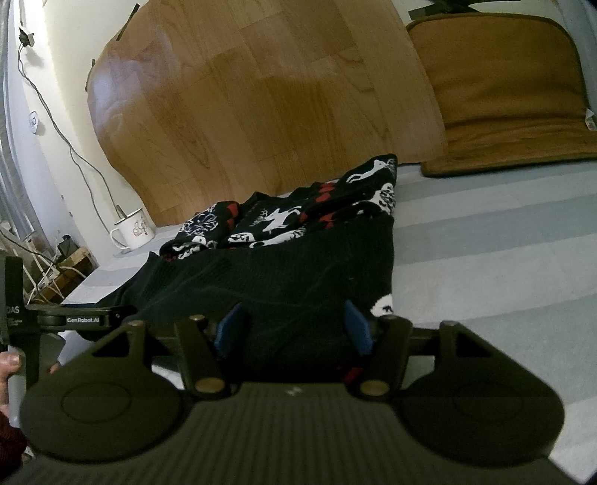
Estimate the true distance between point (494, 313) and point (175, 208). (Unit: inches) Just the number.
24.8

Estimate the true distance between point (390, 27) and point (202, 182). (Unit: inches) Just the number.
17.8

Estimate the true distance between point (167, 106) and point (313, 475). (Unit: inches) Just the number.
23.4

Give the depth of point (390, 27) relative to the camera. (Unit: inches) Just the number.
11.7

